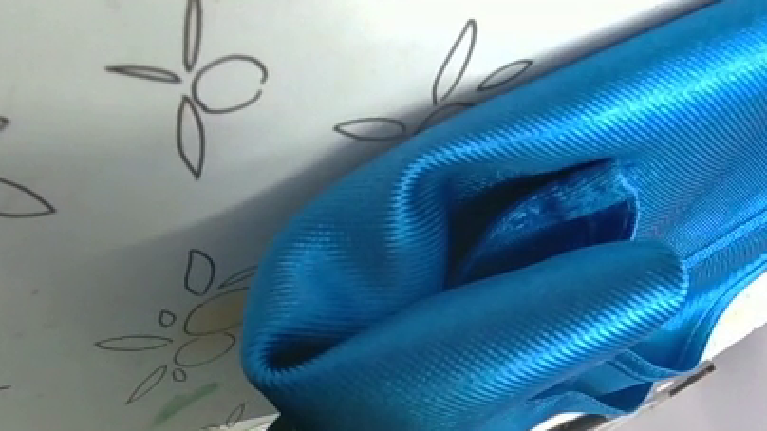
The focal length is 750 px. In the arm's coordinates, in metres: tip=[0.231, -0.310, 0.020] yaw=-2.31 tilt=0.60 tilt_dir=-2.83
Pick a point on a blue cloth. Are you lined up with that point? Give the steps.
Blue cloth: pixel (473, 278)
Where the gripper would land if lowered straight down: (355, 375)
Error right in the picture ≈ 0.013 m
Error up in the picture ≈ 0.055 m
Picture right, in the arm's axes = (cos(yaw), sin(yaw)) = (cos(-2.31), sin(-2.31)) = (-0.674, -0.739)
Picture up, in the arm's axes = (-sin(yaw), cos(yaw)) = (0.739, -0.674)
Move = error right × picture right + error up × picture up = 0.013 × (-0.674, -0.739) + 0.055 × (0.739, -0.674) = (0.032, -0.047) m
Target = tip + move = (0.231, -0.310) + (0.032, -0.047) = (0.263, -0.357) m
Length of the move = √(0.032² + (-0.047)²) = 0.057 m
Lined up (within 0.02 m)? 0.057 ≥ 0.02, so no
